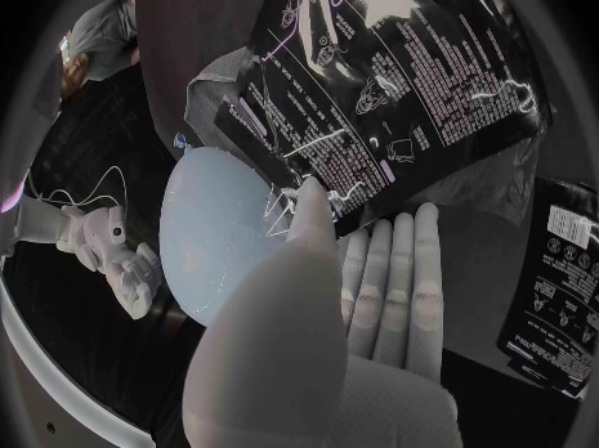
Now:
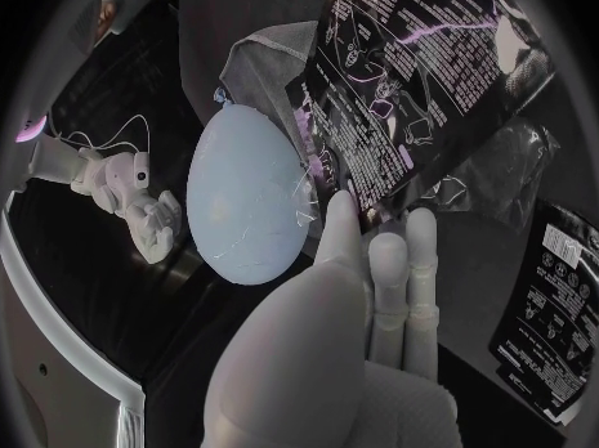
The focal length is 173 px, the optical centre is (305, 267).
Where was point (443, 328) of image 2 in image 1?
[448, 333]
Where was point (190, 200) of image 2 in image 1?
[163, 251]
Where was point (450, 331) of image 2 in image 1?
[454, 335]
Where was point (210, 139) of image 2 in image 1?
[176, 188]
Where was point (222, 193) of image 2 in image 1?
[192, 244]
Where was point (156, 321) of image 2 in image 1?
[157, 367]
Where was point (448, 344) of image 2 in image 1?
[454, 347]
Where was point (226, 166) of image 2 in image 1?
[192, 215]
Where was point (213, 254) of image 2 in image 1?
[194, 307]
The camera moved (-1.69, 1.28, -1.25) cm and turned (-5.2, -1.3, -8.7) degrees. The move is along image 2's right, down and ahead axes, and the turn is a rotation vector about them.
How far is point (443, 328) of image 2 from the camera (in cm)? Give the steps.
In image 1: (448, 333)
Lens distortion: too large to triangulate
Depth ≈ 19.8 cm
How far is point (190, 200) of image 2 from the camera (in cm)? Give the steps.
In image 1: (163, 251)
Lens distortion: too large to triangulate
Depth ≈ 17.6 cm
